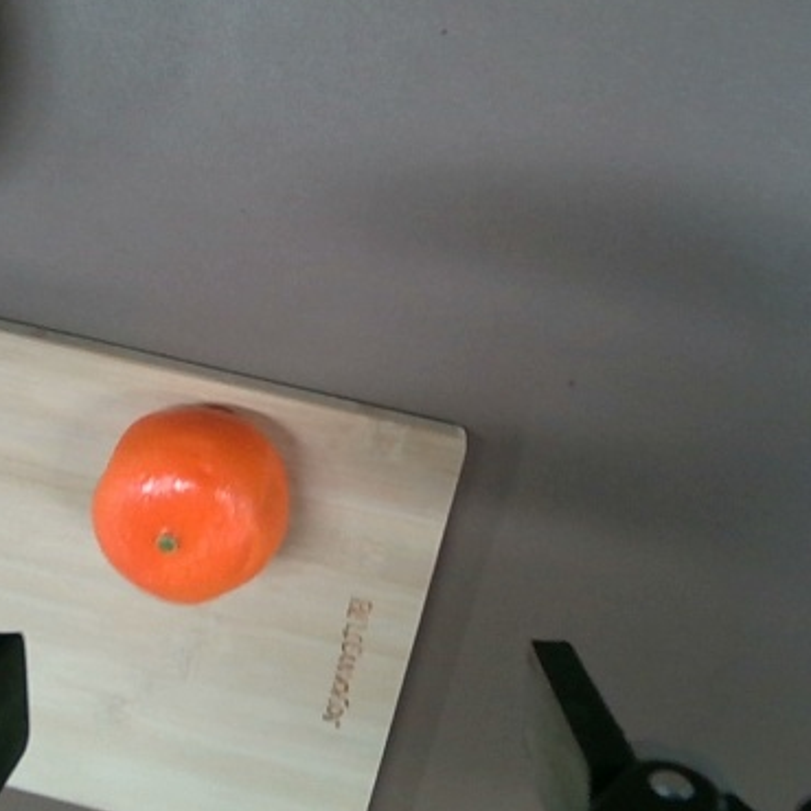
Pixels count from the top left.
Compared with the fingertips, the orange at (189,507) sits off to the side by 4.1 cm to the left.
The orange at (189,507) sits 30.6 cm from the camera.
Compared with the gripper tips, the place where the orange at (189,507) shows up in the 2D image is higher.
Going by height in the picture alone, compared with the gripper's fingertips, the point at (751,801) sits lower.
